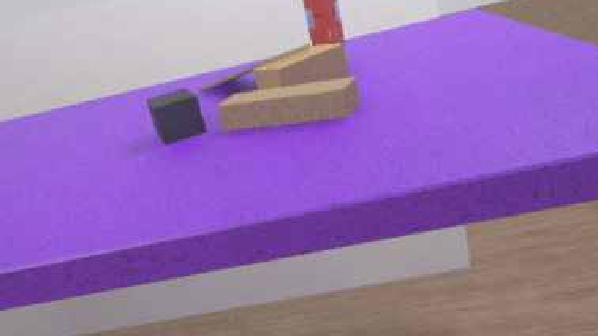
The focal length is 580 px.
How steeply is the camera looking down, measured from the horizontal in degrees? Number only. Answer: 20
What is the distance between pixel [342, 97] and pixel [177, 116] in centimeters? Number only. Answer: 16.7
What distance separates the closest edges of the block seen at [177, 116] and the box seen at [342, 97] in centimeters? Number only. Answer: 2.2
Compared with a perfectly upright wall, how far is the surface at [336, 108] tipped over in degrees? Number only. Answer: 0
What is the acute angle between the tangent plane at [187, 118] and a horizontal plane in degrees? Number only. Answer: 90
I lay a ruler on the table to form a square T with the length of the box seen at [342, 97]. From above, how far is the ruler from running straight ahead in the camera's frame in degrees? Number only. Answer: 21
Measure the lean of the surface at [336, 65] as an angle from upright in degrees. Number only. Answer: 0
